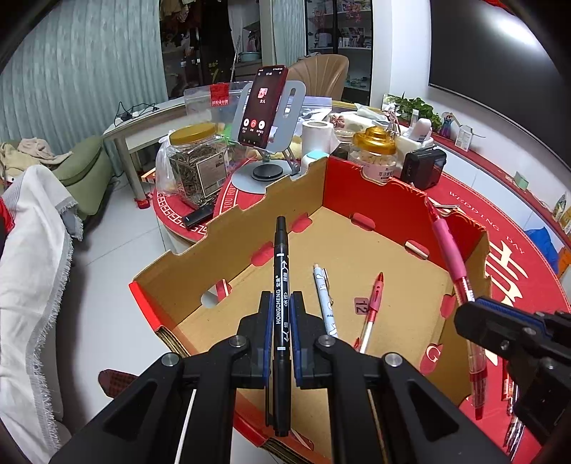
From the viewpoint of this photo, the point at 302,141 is 16 inches away.
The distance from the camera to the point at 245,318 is 4 inches.
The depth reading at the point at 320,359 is 3 inches.
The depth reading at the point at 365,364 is 3 inches.
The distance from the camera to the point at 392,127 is 14 inches.
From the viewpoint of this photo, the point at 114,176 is 62 inches away.
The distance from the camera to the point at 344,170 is 11 inches.
